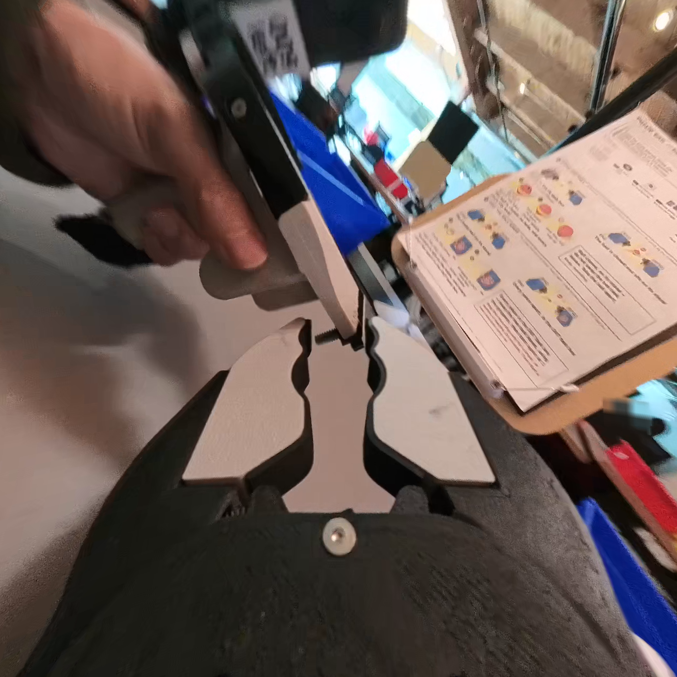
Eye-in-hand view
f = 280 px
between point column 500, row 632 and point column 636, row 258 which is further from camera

Looks like point column 636, row 258.

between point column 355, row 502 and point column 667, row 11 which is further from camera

Looks like point column 667, row 11.

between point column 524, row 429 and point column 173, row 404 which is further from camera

Looks like point column 524, row 429.

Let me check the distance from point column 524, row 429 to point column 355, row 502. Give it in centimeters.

roughly 24.2 cm

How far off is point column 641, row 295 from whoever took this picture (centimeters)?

It's 35.6 cm away.

